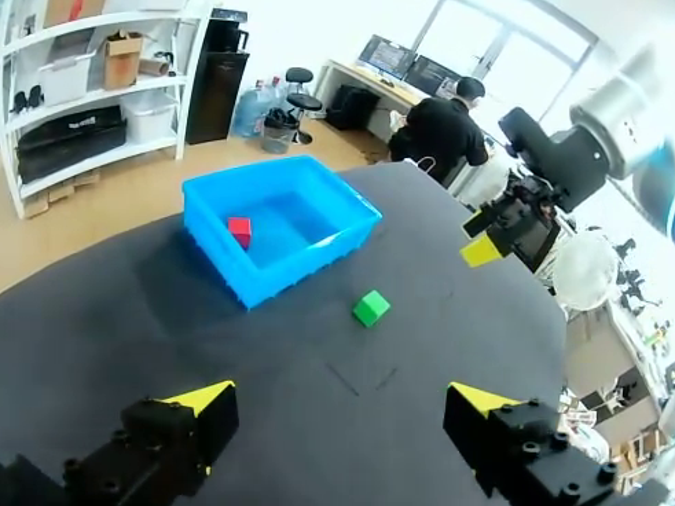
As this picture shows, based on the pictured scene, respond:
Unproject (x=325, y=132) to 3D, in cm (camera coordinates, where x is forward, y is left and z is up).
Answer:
(265.1, 12.1, 117.5)

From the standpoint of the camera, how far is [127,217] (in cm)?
114.7

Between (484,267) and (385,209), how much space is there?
0.866 feet

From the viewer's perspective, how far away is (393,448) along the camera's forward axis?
251 millimetres

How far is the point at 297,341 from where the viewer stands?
304 millimetres

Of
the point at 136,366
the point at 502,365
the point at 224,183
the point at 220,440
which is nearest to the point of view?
the point at 220,440

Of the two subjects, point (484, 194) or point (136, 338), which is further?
point (484, 194)

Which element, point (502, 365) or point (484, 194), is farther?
point (484, 194)

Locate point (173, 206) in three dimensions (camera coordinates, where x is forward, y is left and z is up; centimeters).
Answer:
(131.6, 84.1, 25.5)

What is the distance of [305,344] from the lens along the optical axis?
30.5 cm

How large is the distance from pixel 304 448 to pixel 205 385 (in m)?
0.111

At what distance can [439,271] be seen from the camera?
1.661 ft

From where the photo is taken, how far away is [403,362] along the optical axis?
1.107 ft

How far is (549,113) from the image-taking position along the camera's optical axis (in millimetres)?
2114

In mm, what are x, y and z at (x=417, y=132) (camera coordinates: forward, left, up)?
(1832, -543, 842)

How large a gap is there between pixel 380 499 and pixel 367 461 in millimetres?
46

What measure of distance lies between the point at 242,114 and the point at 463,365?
2152 millimetres

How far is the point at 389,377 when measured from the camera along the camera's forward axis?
0.315 m

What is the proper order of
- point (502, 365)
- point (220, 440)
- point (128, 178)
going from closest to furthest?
point (220, 440), point (502, 365), point (128, 178)

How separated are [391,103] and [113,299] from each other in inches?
125.08

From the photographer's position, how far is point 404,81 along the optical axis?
2.513 m

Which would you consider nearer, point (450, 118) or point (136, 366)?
point (136, 366)

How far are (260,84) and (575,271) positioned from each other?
2297mm
